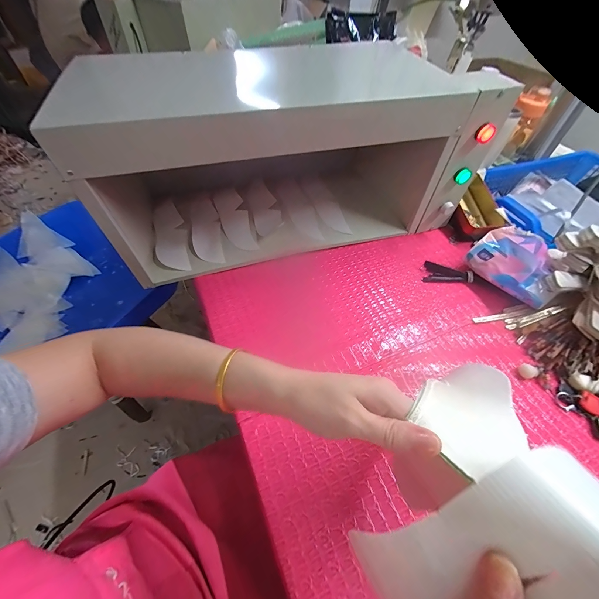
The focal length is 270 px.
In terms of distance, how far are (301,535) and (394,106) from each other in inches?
22.40

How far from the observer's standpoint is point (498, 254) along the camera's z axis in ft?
1.654

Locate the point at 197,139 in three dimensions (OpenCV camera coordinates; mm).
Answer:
(-132, -205, 351)

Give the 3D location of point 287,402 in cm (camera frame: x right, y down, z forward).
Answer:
(-0.9, 7.3, 19.2)

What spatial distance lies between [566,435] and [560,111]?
833 millimetres

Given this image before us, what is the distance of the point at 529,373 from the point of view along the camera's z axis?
425mm

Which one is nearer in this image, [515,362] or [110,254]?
[515,362]

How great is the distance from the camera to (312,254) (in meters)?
0.583

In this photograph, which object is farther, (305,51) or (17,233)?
(17,233)

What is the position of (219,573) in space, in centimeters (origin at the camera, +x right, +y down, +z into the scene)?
(-10.2, 34.7, 34.6)

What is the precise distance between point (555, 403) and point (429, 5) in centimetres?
136.7

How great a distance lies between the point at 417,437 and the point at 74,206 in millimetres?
1164

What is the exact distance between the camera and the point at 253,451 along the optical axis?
1.165ft

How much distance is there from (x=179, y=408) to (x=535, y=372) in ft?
3.754

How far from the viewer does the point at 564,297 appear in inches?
19.13

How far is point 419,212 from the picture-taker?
0.588 meters

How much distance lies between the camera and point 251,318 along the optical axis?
0.484m

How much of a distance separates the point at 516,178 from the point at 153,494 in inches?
43.99

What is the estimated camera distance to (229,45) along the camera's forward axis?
0.828m

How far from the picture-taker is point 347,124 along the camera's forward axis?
390mm

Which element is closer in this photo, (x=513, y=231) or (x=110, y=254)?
(x=513, y=231)

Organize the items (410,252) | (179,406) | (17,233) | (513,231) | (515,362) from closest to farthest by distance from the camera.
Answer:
(515,362)
(513,231)
(410,252)
(17,233)
(179,406)

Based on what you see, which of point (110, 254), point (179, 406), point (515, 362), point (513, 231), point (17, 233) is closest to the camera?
point (515, 362)
